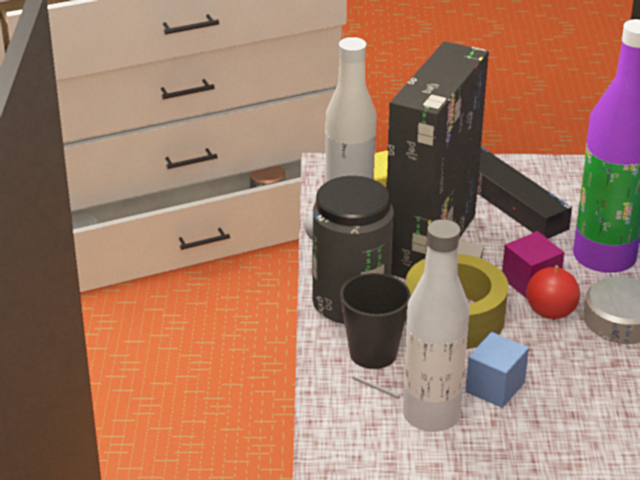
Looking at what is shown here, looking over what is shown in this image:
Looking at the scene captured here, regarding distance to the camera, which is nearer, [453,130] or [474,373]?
[474,373]

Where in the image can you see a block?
[496, 370]

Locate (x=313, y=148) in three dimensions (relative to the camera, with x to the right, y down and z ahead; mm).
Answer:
(-13, -187, 2969)

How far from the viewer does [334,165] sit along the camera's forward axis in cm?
173.5

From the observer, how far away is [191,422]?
2569 mm

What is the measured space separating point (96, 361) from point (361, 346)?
1.262 m

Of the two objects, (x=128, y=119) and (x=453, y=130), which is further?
(x=128, y=119)

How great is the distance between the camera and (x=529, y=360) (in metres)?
1.567

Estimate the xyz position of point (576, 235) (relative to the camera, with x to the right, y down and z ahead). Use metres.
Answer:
(0.302, -0.005, 1.706)

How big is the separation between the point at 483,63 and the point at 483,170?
0.655ft

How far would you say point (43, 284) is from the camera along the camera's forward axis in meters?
1.784

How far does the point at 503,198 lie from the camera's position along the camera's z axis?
178.6 centimetres

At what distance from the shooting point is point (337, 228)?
1539 mm

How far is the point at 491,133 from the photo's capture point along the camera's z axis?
11.079 feet

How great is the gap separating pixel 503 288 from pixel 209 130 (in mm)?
1344

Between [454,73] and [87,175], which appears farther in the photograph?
[87,175]

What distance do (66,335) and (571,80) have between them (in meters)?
1.968

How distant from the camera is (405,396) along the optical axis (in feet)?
4.840
